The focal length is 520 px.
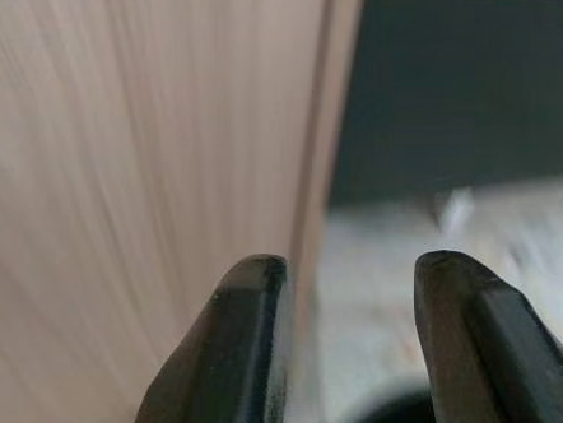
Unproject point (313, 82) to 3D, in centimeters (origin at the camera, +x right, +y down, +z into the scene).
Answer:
(2.0, -7.7, 31.5)

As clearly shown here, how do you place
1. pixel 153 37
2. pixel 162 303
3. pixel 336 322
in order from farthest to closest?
1. pixel 336 322
2. pixel 162 303
3. pixel 153 37

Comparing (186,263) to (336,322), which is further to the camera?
(336,322)

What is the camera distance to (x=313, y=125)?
0.342 m

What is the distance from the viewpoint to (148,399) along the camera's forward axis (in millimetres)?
66

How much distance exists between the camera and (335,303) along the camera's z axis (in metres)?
0.863

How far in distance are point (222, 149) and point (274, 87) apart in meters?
0.055

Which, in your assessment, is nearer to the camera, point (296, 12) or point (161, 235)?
point (296, 12)

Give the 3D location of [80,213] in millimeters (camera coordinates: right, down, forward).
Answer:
(-129, 2, 345)

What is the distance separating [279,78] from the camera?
1.001 feet

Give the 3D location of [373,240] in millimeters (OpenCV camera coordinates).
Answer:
(170, 54, 942)

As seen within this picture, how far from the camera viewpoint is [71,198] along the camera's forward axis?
0.332 meters

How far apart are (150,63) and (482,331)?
0.808 ft

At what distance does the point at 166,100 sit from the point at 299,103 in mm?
81

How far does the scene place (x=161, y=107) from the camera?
0.978ft

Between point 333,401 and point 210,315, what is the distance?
753 mm

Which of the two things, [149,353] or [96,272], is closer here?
[96,272]

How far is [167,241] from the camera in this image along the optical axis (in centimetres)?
39.3

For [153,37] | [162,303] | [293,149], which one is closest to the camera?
[153,37]

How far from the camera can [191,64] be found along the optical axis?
282 mm

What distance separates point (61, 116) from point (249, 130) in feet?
0.349

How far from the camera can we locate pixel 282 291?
82 mm

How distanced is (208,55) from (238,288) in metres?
0.226
